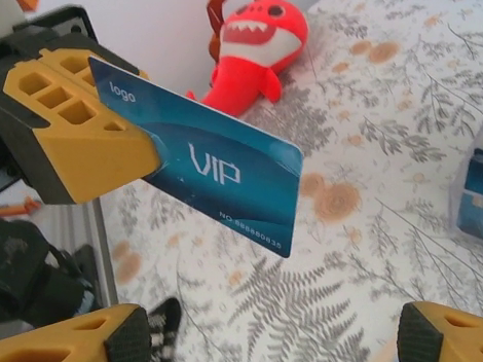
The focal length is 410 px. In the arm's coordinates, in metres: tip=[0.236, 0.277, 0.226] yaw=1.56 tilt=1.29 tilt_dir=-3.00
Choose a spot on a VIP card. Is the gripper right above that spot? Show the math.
VIP card: pixel (211, 169)
Where the gripper would land: below the image
Gap right in the image ≈ -0.022 m
Gap up in the image ≈ 0.058 m
Image right, in the arm's axes = (cos(yaw), sin(yaw)) = (cos(1.56), sin(1.56)) = (0.011, 1.000)
Image up, in the arm's axes = (-sin(yaw), cos(yaw)) = (-1.000, 0.011)
Move = gap right × image right + gap up × image up = -0.022 × (0.011, 1.000) + 0.058 × (-1.000, 0.011) = (-0.058, -0.021) m
New position = tip + move = (0.236, 0.277) + (-0.058, -0.021) = (0.178, 0.256) m
Length of the move = √((-0.058)² + (-0.021)²) = 0.062 m
Lined up (within 0.02 m)? 0.062 ≥ 0.02, so no
